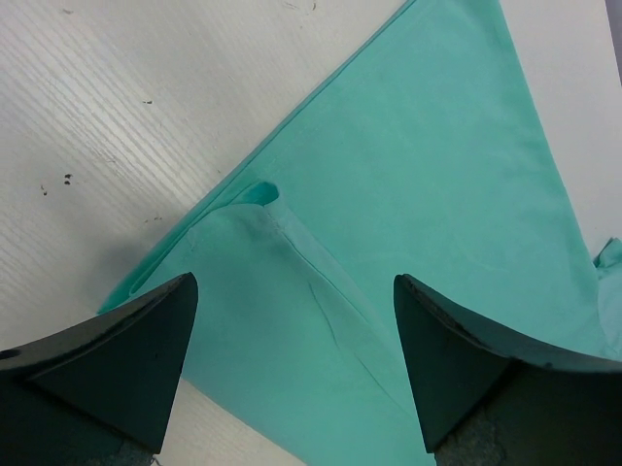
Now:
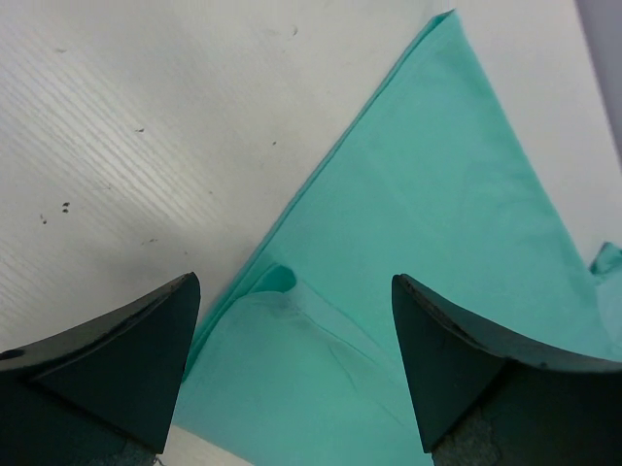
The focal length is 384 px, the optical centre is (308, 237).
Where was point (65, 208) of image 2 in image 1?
[67, 180]
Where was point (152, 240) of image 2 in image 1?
[156, 218]
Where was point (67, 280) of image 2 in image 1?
[67, 255]
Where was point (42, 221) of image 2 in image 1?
[42, 193]
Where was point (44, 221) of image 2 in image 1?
[44, 193]
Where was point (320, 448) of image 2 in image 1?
[316, 435]
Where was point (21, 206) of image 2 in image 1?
[21, 175]
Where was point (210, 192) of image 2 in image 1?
[218, 171]
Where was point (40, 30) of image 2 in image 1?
out of view
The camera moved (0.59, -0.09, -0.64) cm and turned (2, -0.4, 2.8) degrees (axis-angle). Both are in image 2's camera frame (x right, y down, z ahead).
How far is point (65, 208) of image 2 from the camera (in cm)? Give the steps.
In image 1: (67, 180)
Lens distortion: small
Corrected for the turn = (67, 180) rotated by (-2, 0.4, -2.8) degrees = (70, 205)
Disparity in x = 70 − 65 = 5 px, too small to triangulate
Depth by eye ≈ 17.8 cm
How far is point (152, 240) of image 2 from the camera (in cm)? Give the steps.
In image 1: (156, 218)
Lens distortion: small
Corrected for the turn = (156, 218) rotated by (-2, 0.4, -2.8) degrees = (159, 239)
Disparity in x = 159 − 152 = 7 px, too small to triangulate
Depth by eye ≈ 19.9 cm
